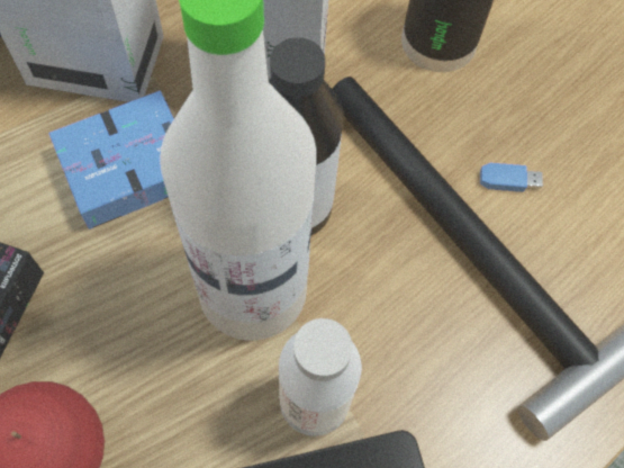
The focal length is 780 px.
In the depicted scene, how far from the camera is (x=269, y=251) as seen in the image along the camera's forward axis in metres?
0.399

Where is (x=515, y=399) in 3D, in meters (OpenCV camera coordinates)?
(0.135, 0.110, 0.524)

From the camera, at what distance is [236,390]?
0.518 m

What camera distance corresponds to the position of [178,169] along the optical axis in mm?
357

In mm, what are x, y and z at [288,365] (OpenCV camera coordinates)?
(-13, 71, 424)

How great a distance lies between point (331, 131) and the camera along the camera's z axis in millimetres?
456

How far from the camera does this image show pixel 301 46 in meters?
0.423

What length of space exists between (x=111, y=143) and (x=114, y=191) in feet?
0.131

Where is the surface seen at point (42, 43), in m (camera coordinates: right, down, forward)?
(-0.195, -0.138, 0.556)

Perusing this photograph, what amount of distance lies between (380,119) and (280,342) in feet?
0.593

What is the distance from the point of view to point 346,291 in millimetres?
552

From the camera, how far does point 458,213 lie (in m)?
0.551

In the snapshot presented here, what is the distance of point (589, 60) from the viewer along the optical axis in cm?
64.0

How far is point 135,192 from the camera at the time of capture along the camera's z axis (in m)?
0.547
